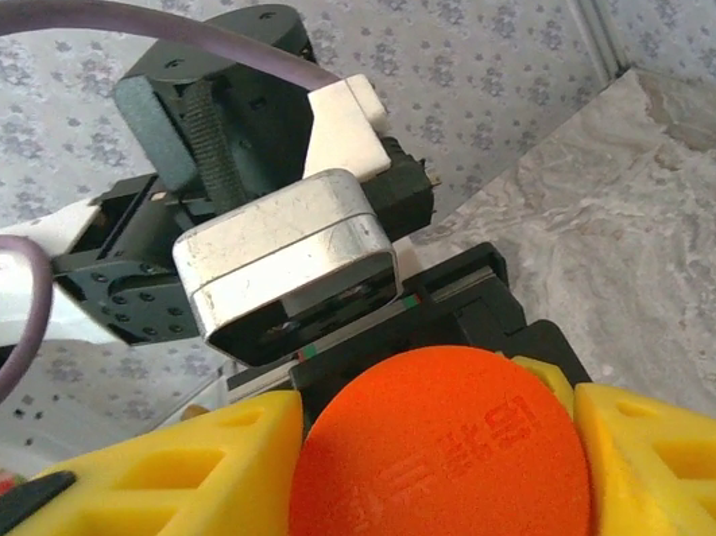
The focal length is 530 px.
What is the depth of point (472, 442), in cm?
8.4
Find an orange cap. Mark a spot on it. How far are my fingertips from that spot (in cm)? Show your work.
Where the fingertips would meet: at (437, 413), depth ~ 9.3 cm
Orange cap: at (446, 442), depth ~ 8.5 cm
Forward = object depth - fingertip depth = 8.5 - 9.3 = -0.8 cm
Right of the fingertips ~ 0.1 cm
Down from the fingertips ~ 0.1 cm
Total distance = sqrt(forward**2 + right**2 + down**2) = sqrt((-0.8)**2 + 0.1**2 + 0.1**2) = 0.8 cm
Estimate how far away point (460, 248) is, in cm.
72.9
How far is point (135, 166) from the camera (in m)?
0.67
